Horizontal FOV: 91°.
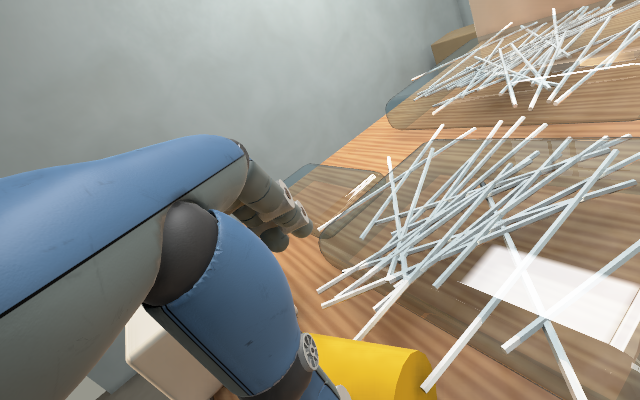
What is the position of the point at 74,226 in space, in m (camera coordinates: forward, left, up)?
(0.076, 0.059, -0.006)

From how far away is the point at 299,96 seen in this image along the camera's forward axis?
2.026 m

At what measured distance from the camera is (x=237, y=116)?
184.4 centimetres

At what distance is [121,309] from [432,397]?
0.269 meters

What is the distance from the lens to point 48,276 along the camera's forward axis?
0.067 metres

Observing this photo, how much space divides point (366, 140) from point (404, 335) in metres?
0.641

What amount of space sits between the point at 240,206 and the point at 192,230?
0.178 metres

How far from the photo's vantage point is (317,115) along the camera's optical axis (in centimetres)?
211.4

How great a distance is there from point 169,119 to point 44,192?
179.2 cm

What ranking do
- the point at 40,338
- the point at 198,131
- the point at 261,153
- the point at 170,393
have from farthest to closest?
the point at 261,153
the point at 198,131
the point at 170,393
the point at 40,338

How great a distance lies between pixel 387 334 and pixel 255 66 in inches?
71.50

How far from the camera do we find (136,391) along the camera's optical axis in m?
1.650

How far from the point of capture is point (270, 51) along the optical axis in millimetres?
1885

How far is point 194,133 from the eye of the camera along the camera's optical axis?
1.738 m

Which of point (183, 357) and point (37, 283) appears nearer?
point (37, 283)

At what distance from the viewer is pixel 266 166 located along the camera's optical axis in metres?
1.984

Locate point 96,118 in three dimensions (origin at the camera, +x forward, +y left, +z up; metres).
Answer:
(1.505, 1.057, 0.385)

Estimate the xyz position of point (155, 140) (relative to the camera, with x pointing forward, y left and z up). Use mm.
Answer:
(1646, 851, 308)

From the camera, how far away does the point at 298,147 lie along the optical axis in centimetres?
207.8

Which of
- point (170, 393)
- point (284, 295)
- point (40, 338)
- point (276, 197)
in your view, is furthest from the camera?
point (170, 393)

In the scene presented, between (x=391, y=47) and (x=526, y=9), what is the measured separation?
1.413 m

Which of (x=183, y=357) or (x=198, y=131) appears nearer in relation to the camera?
(x=183, y=357)

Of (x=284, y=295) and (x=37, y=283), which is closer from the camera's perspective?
(x=37, y=283)
